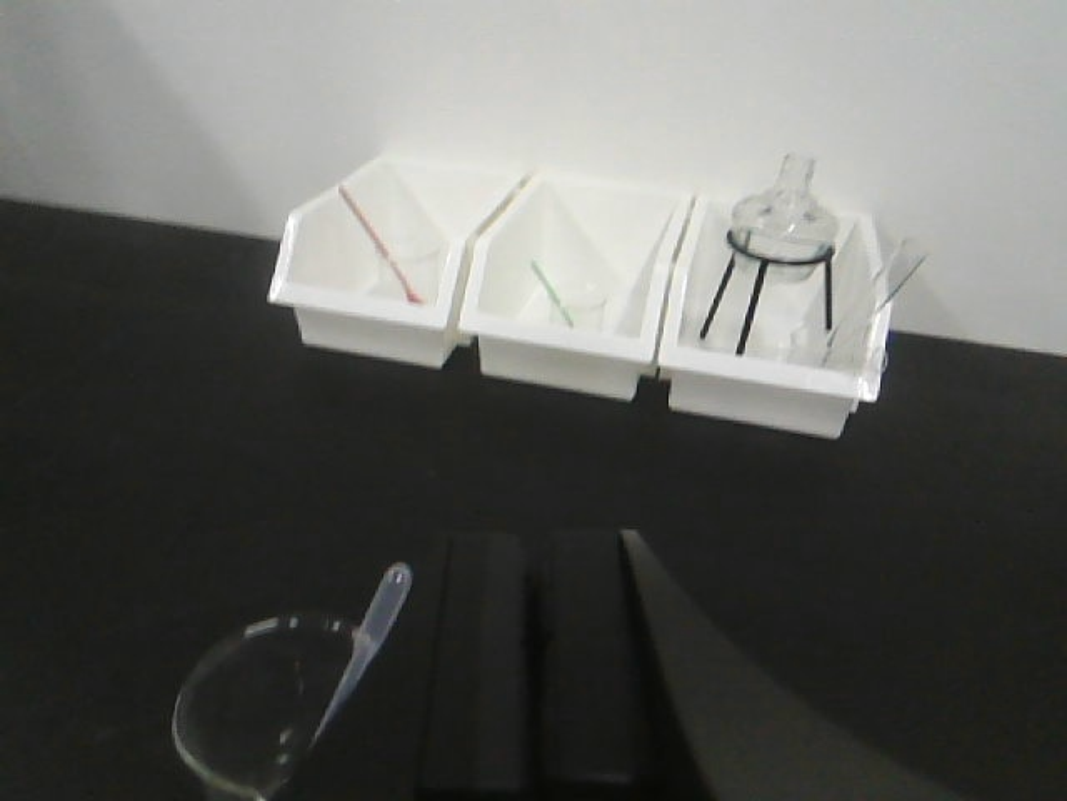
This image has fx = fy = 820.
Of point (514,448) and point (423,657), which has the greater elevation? point (423,657)
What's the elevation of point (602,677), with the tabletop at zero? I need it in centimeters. 28.2 cm
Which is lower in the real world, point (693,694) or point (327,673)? point (327,673)
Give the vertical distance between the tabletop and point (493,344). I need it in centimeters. 3.7 cm
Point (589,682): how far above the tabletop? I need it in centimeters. 28.2 cm
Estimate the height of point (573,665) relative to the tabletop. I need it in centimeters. 28.2 cm
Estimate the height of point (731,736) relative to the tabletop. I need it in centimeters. 29.4 cm
